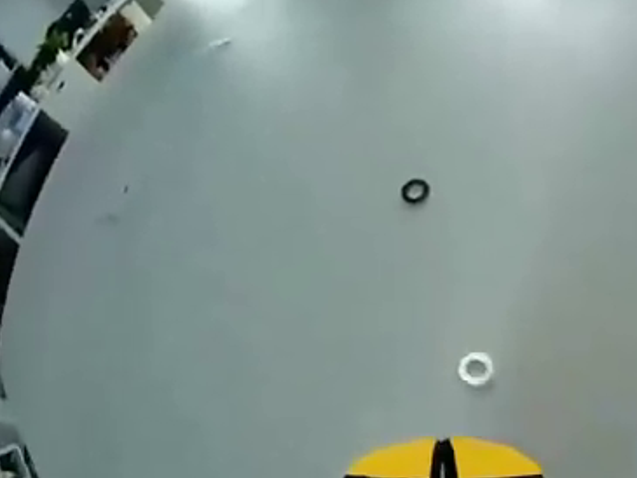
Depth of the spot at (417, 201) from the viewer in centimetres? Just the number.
24
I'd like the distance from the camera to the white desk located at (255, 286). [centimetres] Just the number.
28
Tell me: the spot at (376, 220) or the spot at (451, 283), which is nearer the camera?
spot at (451, 283)
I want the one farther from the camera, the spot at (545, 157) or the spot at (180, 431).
spot at (180, 431)
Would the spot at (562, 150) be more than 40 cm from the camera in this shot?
No
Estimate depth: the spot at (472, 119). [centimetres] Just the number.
25
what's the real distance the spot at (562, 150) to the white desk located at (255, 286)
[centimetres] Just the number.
24
